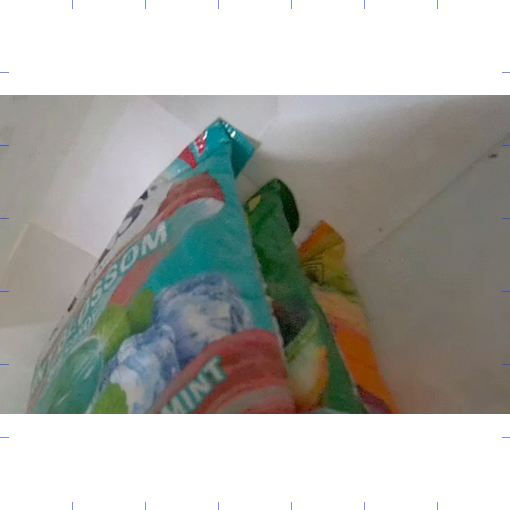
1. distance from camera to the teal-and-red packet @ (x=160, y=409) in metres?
0.090 m.
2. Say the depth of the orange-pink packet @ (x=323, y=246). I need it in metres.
0.170 m.
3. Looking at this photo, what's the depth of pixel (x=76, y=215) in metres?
0.162 m.
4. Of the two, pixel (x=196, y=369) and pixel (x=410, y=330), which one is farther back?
Pixel (x=410, y=330).
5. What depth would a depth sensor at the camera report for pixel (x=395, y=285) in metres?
0.161 m.
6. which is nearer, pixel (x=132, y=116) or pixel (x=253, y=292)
Pixel (x=253, y=292).
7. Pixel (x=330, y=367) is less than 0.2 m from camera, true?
Yes.
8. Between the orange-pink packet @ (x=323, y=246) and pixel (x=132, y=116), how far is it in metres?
0.080 m.
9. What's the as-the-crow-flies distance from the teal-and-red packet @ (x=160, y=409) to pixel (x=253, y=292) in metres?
0.034 m.
